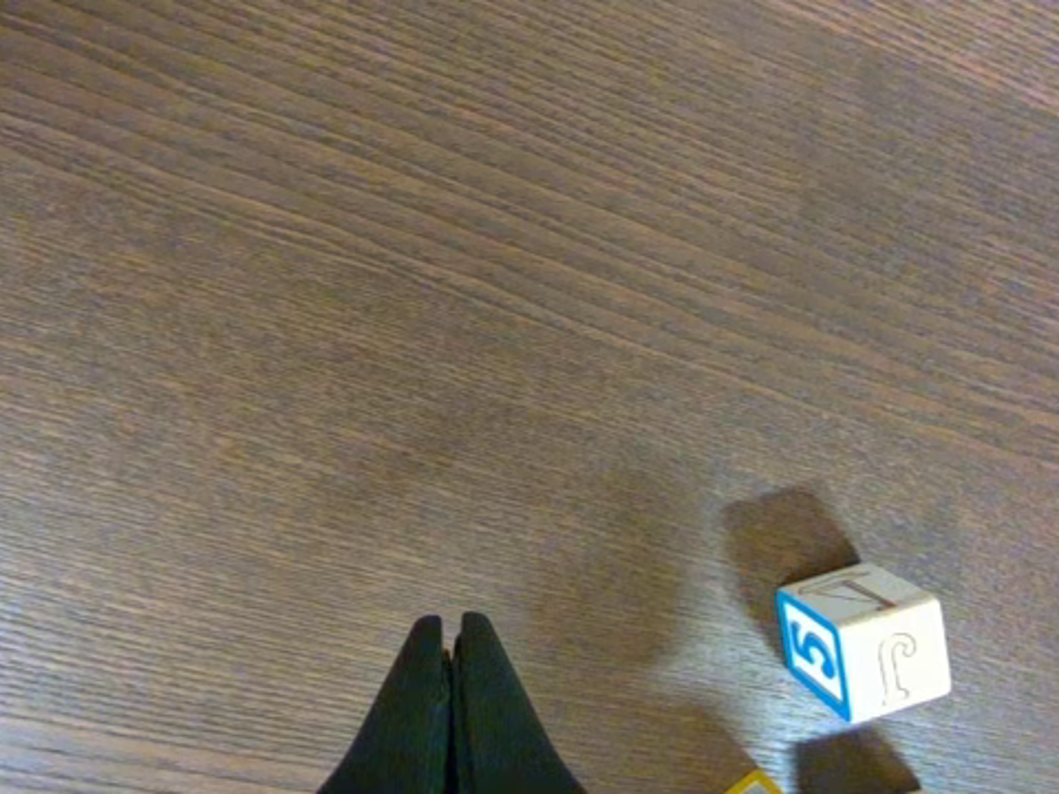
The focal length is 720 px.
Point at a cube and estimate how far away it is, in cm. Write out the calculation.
Position in the image: (861, 620)
Edge pixels: (786, 663), (942, 620)
Size in the image = √((942 - 786)² + (663 - 620)²) = 162 px
Actual size ≈ 4.4 cm
Depth = focal length × actual size / size in the image = 720 × 4.4 / 162 = 19.6 cm
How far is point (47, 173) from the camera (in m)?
0.180
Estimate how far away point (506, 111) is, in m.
0.194
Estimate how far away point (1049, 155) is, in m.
0.216
